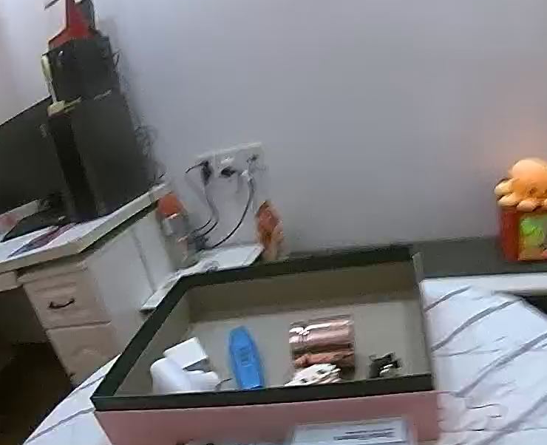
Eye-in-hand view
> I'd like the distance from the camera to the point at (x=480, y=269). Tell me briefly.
116 centimetres.
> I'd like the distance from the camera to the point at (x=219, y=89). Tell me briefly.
148 centimetres.
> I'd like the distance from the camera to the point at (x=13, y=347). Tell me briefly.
232 centimetres.
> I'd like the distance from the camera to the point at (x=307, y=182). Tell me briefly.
149 centimetres.
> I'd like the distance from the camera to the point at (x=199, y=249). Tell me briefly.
166 centimetres.
